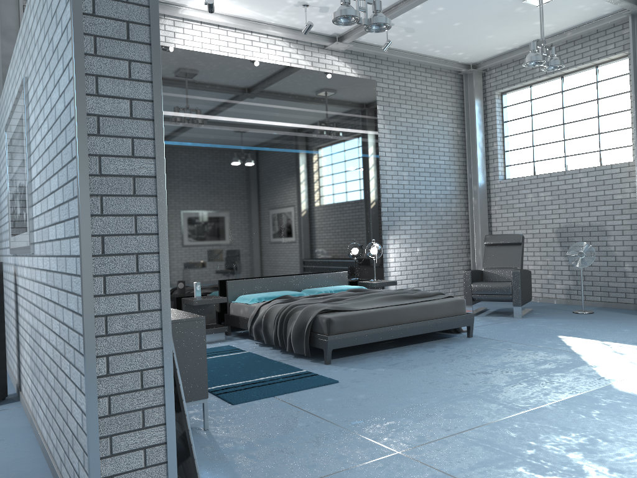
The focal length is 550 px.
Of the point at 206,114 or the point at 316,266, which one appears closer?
the point at 206,114

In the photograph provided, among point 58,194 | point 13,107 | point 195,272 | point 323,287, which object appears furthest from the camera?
point 323,287

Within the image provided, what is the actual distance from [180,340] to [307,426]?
36.1 inches

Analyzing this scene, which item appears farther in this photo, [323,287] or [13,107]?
[323,287]

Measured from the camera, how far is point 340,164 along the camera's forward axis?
793cm

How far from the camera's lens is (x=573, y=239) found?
8.21 m

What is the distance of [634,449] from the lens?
2.76 m

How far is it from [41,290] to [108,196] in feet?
4.15

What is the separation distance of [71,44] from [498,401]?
320cm

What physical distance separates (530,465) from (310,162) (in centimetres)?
558

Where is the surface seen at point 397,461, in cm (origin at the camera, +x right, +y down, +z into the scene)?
(39, 110, 273)

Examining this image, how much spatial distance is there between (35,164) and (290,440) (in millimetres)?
2064

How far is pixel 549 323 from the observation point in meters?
6.62

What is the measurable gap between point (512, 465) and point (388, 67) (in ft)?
23.4

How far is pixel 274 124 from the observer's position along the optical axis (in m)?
7.35

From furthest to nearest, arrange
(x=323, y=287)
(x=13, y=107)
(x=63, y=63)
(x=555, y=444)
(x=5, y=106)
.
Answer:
(x=323, y=287) > (x=5, y=106) > (x=13, y=107) > (x=555, y=444) > (x=63, y=63)

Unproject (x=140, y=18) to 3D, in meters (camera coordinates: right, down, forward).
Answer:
(-0.67, -0.83, 2.07)

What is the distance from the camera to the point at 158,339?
2081 millimetres

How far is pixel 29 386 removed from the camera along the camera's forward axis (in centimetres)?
362

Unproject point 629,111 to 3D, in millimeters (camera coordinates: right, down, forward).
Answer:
(4321, -1774, 7657)

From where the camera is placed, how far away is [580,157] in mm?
8280

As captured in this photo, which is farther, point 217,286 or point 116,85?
point 217,286

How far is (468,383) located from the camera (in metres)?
4.12
